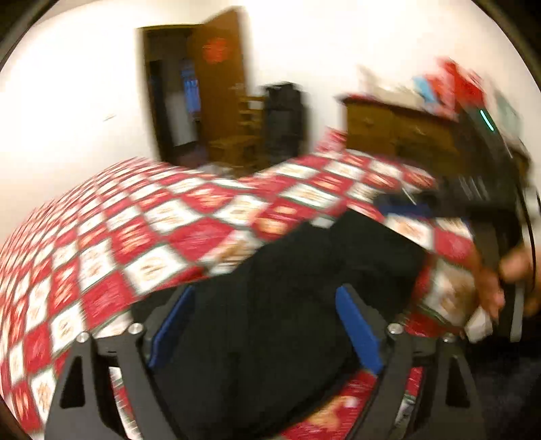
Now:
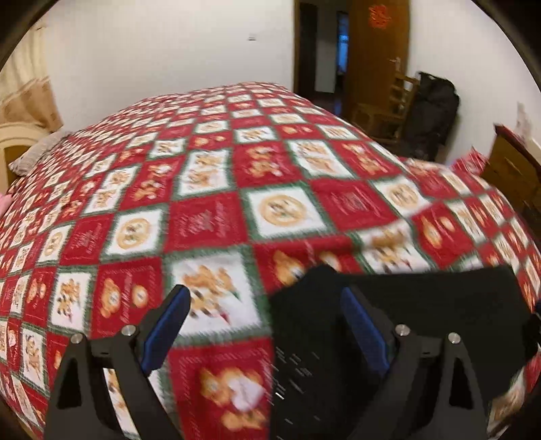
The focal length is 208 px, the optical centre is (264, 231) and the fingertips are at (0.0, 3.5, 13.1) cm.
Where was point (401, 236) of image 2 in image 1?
[241, 242]
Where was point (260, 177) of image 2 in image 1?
[131, 251]
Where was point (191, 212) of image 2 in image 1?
[95, 297]
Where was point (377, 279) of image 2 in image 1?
[216, 280]
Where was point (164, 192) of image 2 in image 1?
[73, 291]
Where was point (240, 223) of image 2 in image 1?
[125, 290]
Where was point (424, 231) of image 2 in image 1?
[261, 227]
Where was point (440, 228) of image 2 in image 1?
[277, 217]
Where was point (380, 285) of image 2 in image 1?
[218, 280]
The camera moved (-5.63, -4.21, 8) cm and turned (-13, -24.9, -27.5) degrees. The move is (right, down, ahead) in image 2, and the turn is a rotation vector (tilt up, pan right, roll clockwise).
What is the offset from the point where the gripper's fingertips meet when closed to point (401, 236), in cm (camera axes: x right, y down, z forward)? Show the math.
In image 1: (241, 242)
Lens distortion: too large to triangulate
Depth: about 19.9 cm
Right of the camera: about 15.6 cm
Down from the camera: about 0.6 cm
Offset = (right, down, depth) - fingertips = (15.6, 0.6, 19.9) - (0.0, 3.5, 13.1) = (15.6, -2.9, 6.8) cm
Is that point where the fingertips would close? no
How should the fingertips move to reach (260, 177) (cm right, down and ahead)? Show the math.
In image 1: (131, 251)
Lens distortion: too large to triangulate
Depth: about 29.6 cm
Right of the camera: about -0.6 cm
Down from the camera: about -7.9 cm
Offset = (right, down, depth) - fingertips = (-0.6, -7.9, 29.6) - (0.0, 3.5, 13.1) = (-0.6, -11.4, 16.5) cm
Is that point where the fingertips would close? no
